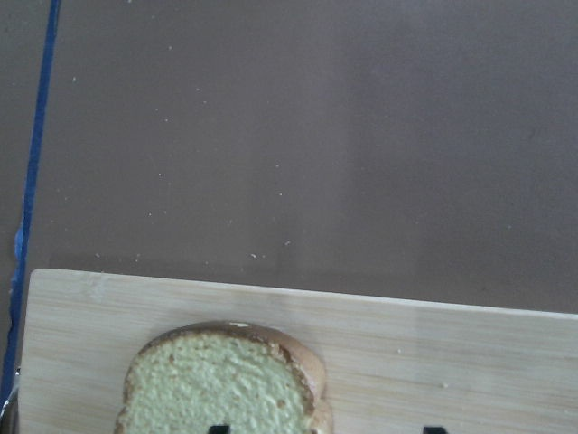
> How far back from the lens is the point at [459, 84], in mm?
About 216 mm.
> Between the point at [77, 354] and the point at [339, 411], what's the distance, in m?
Around 0.160 m, point to point.
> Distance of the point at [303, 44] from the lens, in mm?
It's 244 mm away.
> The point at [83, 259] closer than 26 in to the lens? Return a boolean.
true
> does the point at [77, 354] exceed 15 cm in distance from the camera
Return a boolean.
true
